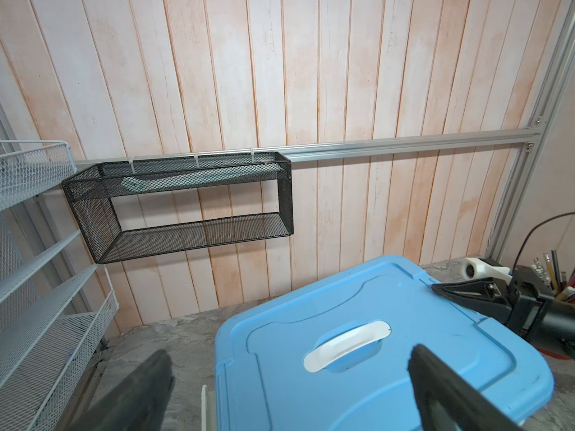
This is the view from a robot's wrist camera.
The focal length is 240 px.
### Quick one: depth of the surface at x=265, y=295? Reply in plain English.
From where the picture was taken, the surface at x=265, y=295 is about 0.671 meters away.

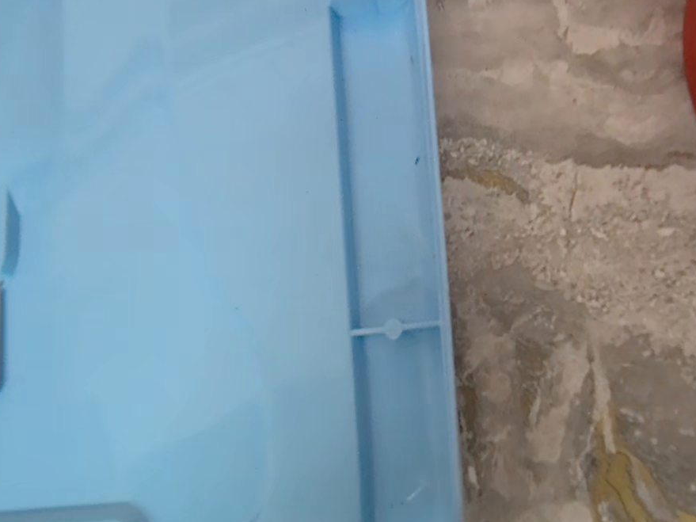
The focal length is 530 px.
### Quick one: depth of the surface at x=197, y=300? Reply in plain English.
From where the picture was taken, the surface at x=197, y=300 is about 0.130 meters away.

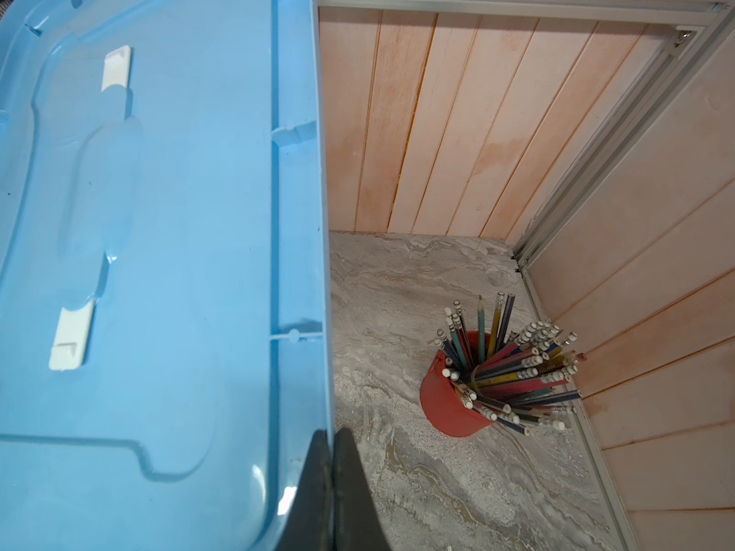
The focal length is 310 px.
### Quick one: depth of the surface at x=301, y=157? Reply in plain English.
From where the picture was taken, the surface at x=301, y=157 is about 0.116 meters away.

